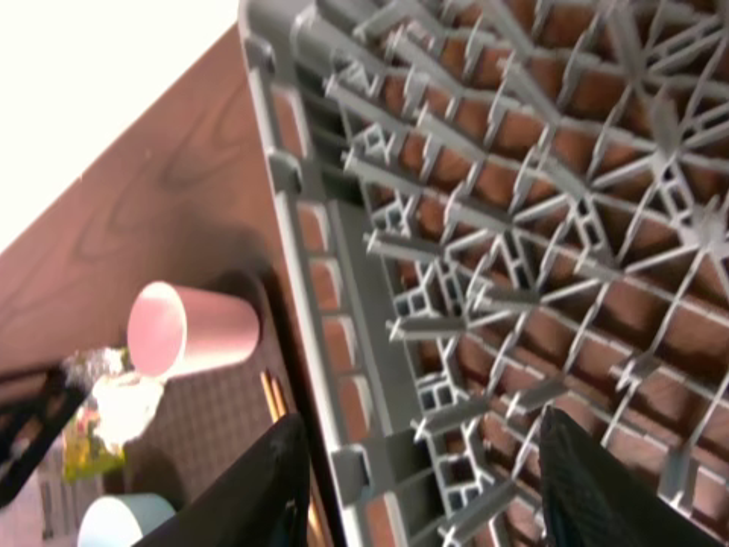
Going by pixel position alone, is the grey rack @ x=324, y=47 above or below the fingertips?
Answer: Above.
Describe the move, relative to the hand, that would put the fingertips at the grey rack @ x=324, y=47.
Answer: Left by 0.087 m, up by 0.071 m, forward by 0.357 m.
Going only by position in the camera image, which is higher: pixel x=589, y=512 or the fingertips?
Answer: The fingertips.
